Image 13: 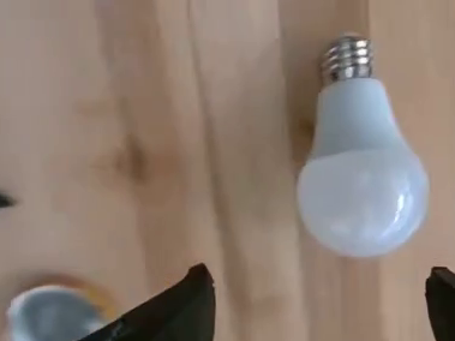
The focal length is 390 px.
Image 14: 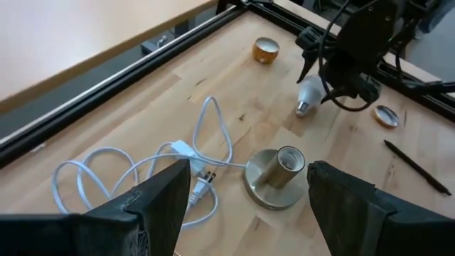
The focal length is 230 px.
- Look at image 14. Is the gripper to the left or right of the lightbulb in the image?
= left
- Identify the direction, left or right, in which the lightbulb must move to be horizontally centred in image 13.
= left
